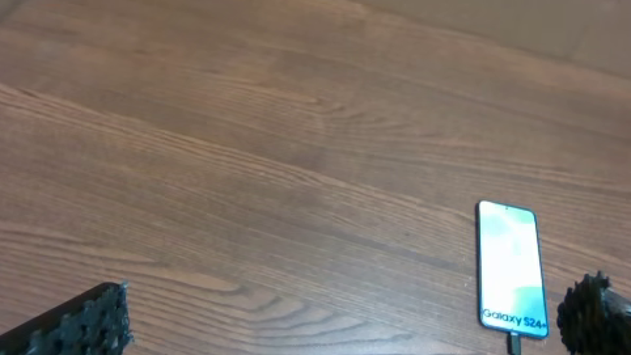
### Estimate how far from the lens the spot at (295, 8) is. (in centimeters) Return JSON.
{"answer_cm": 70.8}

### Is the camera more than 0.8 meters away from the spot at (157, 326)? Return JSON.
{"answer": false}

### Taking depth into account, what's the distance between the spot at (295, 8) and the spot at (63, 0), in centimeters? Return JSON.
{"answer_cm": 35.8}

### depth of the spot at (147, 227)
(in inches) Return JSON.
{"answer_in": 18.7}

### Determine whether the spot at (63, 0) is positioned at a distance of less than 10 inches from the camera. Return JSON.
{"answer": false}

